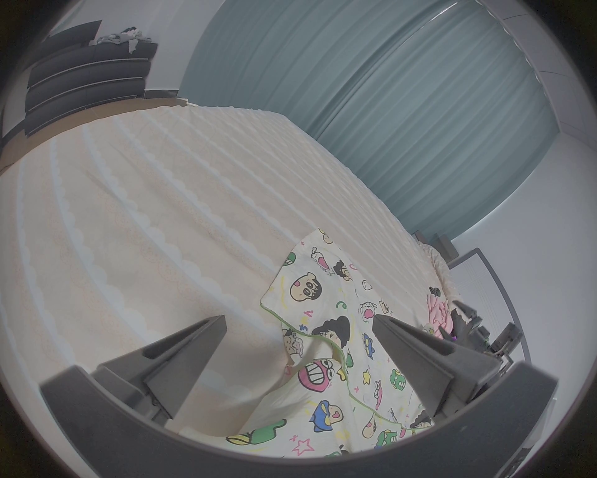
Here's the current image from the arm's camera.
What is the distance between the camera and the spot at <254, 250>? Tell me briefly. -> 21.9 cm.
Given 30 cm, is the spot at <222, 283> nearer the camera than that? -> Yes.
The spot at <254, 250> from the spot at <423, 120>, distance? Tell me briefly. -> About 150.7 cm.
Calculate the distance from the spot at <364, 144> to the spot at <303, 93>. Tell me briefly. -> About 63.2 cm apart.
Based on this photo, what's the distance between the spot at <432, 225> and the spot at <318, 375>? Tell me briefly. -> About 191.5 cm, straight-line.
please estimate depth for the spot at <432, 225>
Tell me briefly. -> About 139.9 cm from the camera.
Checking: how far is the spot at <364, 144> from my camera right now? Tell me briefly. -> Looks like 111.3 cm.
